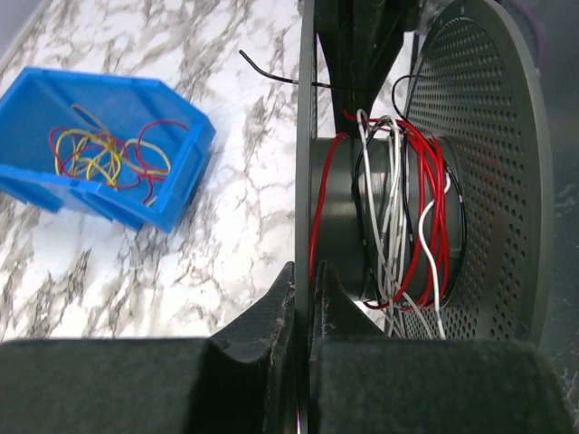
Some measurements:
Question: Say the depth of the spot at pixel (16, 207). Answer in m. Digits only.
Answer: 0.583

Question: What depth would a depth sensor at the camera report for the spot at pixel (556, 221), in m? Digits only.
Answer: 0.396

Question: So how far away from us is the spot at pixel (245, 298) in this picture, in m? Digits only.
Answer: 0.442

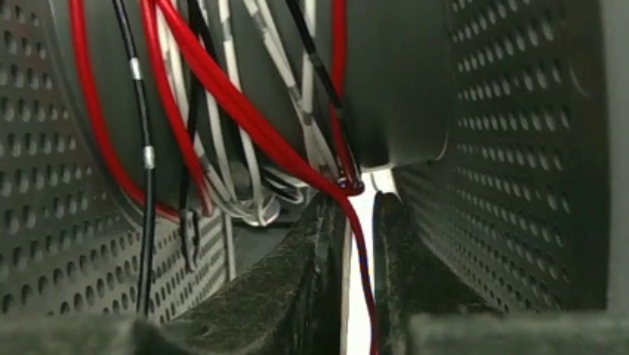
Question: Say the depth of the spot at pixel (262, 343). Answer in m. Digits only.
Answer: 0.066

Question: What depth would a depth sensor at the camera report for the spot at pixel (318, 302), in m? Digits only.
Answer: 0.099

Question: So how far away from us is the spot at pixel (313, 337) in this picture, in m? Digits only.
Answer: 0.091

